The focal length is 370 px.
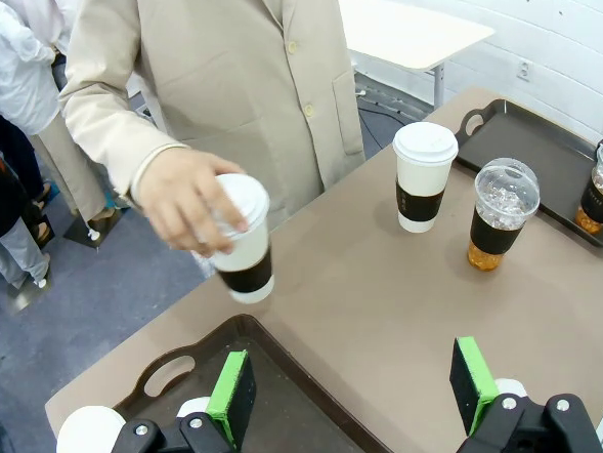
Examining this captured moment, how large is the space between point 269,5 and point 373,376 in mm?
529

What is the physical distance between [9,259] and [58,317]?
505 millimetres

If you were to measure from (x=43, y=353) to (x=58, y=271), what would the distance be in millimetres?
522

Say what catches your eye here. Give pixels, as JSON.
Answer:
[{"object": "held cup", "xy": [246, 247]}]

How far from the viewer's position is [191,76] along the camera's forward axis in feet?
1.62

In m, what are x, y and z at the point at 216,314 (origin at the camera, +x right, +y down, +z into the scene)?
(-0.126, 0.130, 0.532)

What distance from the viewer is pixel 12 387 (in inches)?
53.03

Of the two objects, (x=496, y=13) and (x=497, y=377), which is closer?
(x=497, y=377)

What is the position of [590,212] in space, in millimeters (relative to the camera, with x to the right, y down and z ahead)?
(490, -28, 495)

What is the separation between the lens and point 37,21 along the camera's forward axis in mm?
1110

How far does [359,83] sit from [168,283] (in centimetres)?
207.9

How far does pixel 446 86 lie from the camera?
2.24m

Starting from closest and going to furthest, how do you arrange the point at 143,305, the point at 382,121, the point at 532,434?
1. the point at 532,434
2. the point at 143,305
3. the point at 382,121

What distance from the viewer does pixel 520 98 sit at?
5.817ft

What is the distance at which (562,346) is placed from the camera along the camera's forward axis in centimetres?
41.4

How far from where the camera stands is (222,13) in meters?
0.45

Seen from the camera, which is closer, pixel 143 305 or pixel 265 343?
pixel 265 343

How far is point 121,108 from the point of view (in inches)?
17.89
